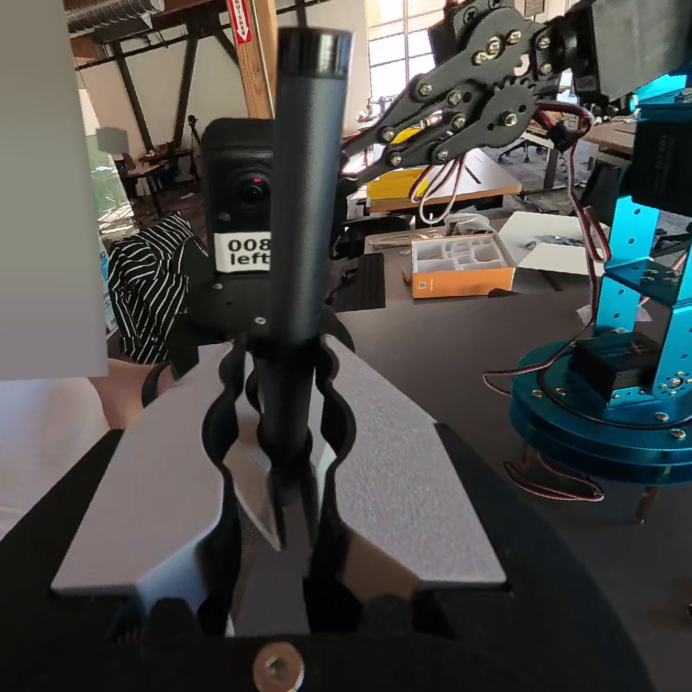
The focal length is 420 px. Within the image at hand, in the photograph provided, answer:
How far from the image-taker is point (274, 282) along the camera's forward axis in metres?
0.12

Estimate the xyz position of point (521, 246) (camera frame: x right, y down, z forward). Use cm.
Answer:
(56.3, -32.4, 154.0)

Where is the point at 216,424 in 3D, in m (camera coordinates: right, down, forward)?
(-0.031, 0.018, 0.094)

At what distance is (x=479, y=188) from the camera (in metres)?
2.33

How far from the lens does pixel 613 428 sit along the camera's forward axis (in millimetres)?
269

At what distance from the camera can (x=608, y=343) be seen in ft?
0.98

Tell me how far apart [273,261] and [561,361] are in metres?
0.27

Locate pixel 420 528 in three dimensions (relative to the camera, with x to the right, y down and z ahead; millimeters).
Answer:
(12, 31, 72)

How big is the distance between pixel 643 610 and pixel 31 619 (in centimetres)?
30.4

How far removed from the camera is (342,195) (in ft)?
0.72

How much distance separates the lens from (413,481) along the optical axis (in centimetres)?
8.1

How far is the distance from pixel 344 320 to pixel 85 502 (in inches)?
20.96

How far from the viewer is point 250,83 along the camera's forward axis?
309.9 centimetres

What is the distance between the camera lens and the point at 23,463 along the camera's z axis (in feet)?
0.64

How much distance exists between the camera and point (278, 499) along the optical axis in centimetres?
14.1
